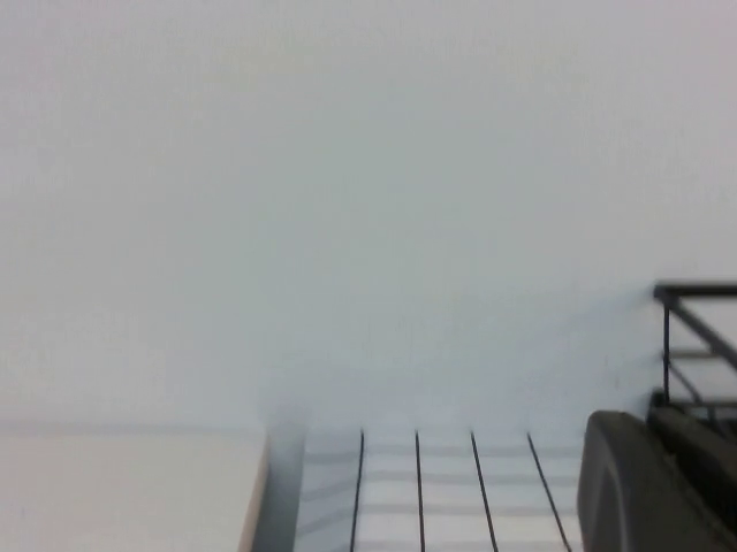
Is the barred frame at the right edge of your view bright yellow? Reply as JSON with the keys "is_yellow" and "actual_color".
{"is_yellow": false, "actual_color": "black"}

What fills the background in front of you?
A plain, pale wall

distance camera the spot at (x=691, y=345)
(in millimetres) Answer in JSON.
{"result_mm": 561}

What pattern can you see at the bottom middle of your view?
Dark lines run away from you across a pale area, crossed by fainter grey lines to form a grid.

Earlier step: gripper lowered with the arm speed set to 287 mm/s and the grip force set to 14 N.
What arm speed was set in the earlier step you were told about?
287 mm/s

